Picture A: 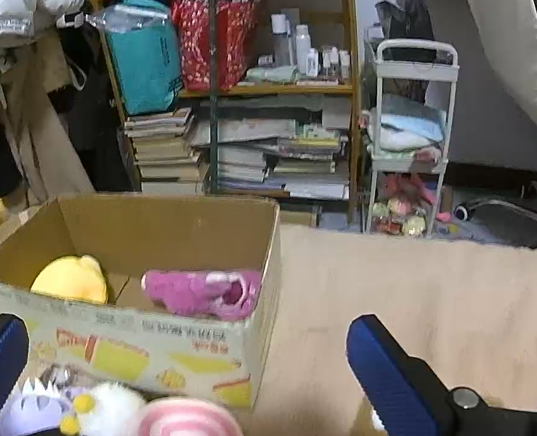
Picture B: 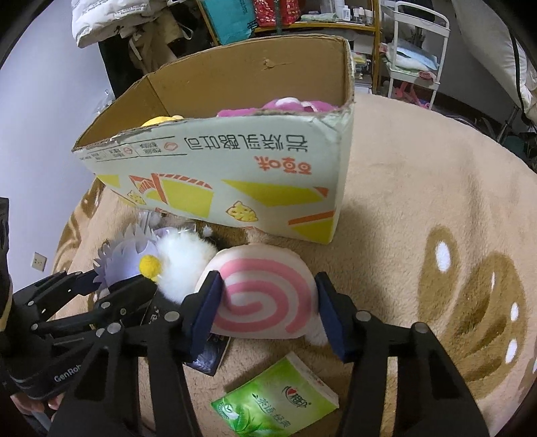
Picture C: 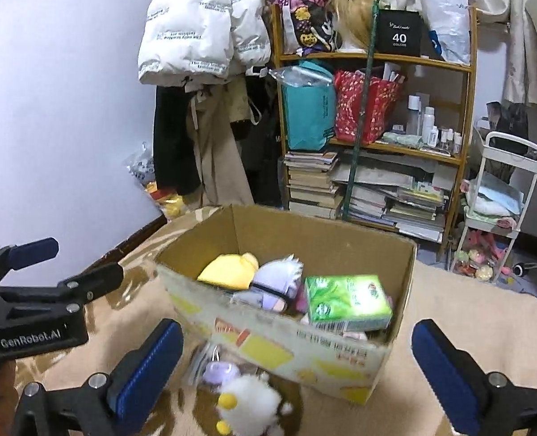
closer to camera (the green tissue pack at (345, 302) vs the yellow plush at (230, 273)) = green tissue pack
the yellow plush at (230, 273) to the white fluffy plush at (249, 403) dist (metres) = 0.16
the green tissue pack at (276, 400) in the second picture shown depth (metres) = 0.09
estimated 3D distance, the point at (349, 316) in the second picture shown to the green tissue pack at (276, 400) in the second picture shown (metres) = 0.08
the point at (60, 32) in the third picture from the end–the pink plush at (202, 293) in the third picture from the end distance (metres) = 1.03
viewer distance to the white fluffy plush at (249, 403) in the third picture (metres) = 0.20
